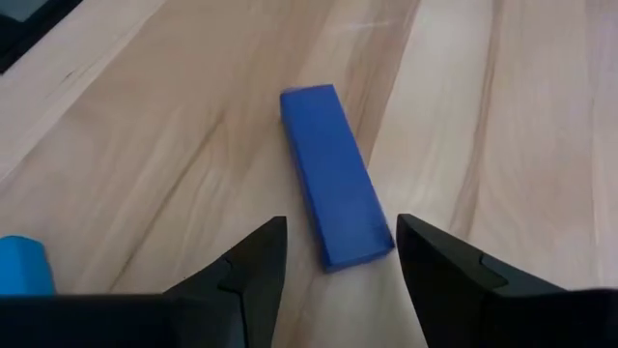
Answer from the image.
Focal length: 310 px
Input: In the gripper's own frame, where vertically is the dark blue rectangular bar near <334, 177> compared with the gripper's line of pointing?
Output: Up: 15 mm.
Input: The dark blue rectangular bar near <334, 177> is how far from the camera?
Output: 116 mm.
